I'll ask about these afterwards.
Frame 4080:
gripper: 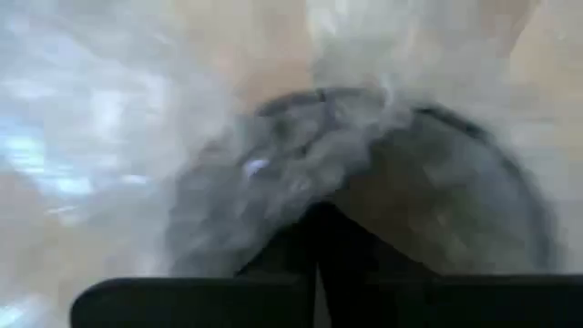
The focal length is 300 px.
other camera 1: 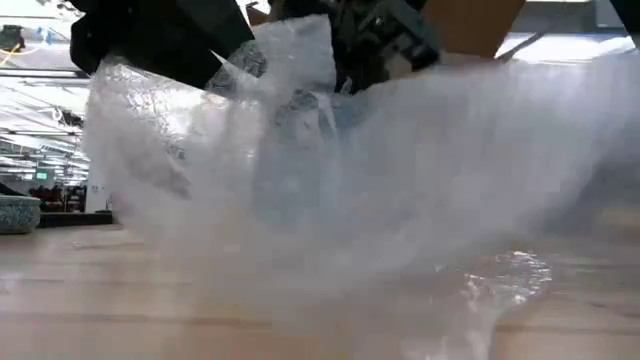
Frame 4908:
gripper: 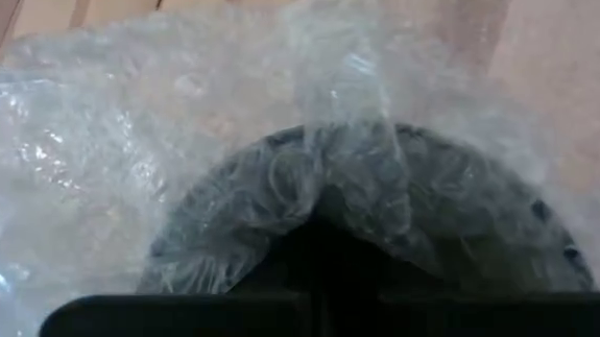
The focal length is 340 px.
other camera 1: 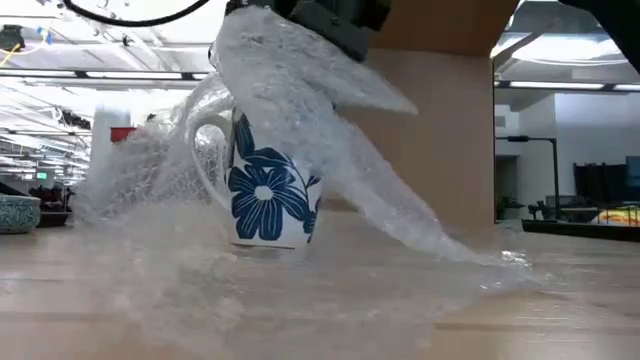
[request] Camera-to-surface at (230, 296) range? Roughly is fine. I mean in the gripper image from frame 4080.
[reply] 0.03 m
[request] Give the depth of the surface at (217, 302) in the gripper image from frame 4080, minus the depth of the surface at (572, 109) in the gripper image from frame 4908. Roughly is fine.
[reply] -0.10 m
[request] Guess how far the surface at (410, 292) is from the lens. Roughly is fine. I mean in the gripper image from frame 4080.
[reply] 0.04 m
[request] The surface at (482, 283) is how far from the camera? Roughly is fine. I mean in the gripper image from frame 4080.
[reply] 0.04 m
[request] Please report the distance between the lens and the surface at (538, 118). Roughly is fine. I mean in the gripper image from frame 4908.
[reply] 0.14 m
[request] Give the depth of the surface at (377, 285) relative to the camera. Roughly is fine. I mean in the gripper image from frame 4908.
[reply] 0.06 m
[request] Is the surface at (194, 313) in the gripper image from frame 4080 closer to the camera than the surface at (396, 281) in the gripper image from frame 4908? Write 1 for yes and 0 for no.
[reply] 1
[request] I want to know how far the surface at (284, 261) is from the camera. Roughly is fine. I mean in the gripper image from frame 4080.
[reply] 0.06 m
